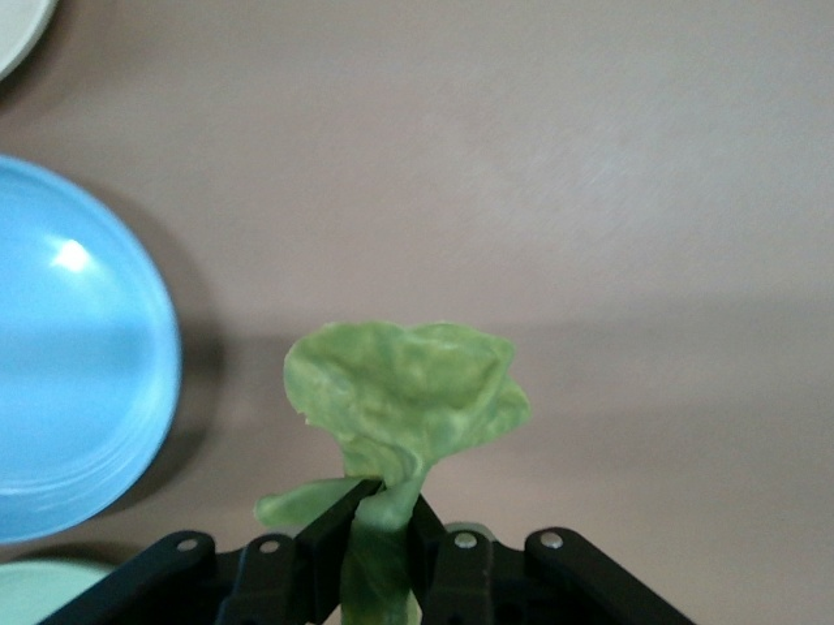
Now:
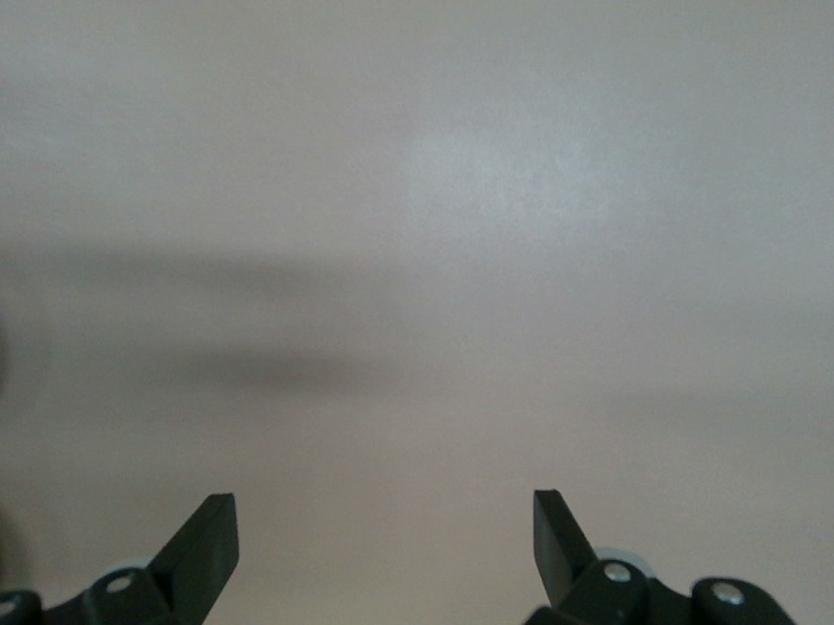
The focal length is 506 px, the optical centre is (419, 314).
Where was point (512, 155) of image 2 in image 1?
out of view
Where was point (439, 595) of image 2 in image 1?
out of view
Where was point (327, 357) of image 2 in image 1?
[701, 292]
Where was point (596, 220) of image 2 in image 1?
out of view
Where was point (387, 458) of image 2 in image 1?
[789, 437]
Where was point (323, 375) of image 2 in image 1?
[696, 321]
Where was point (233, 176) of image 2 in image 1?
[556, 28]
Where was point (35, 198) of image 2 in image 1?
[260, 99]
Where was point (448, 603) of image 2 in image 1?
out of view
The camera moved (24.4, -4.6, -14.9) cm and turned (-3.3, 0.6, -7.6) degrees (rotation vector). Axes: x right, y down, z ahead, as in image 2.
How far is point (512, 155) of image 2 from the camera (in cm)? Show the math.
In image 1: out of view, so can't triangulate
Depth by eye ≈ 41.6 cm
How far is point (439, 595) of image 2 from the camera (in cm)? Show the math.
In image 1: out of view, so can't triangulate
Depth by eye ≈ 49.6 cm
